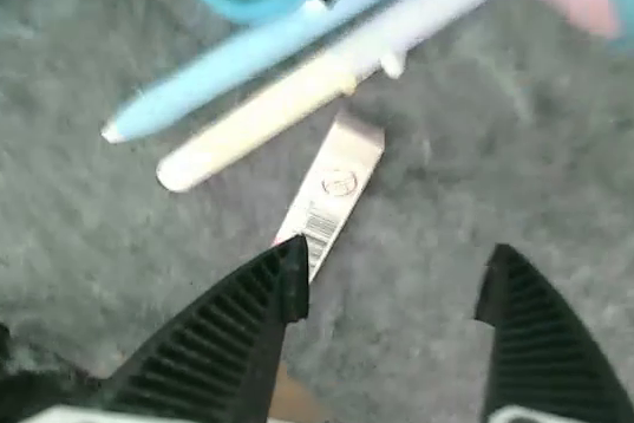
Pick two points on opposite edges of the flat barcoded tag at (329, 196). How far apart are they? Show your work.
True size ≈ 1.7 cm
Edge pixels: (302, 183), (352, 208)
Size in pixels = sqrt((352 - 302)^2 + (208 - 183)^2) = 56 px
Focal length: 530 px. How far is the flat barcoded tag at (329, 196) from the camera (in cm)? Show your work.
Depth = focal length * true size / size in pixels = 530 * 1.7 / 56 = 16.1 cm
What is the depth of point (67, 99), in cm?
16.2
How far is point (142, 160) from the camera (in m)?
0.17
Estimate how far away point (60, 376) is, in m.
0.20
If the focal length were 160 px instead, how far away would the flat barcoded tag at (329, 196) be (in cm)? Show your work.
Depth = focal length * true size / size in pixels = 160 * 1.7 / 56 = 4.9 cm
